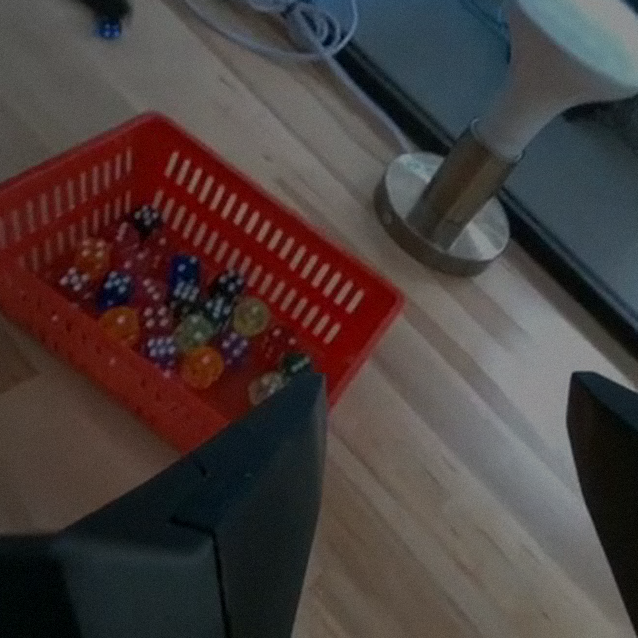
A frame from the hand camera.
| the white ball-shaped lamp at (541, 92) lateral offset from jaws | Right 6.8 centimeters |
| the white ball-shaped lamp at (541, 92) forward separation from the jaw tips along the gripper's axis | 26.6 centimeters |
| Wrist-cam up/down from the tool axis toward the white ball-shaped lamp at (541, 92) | Up |
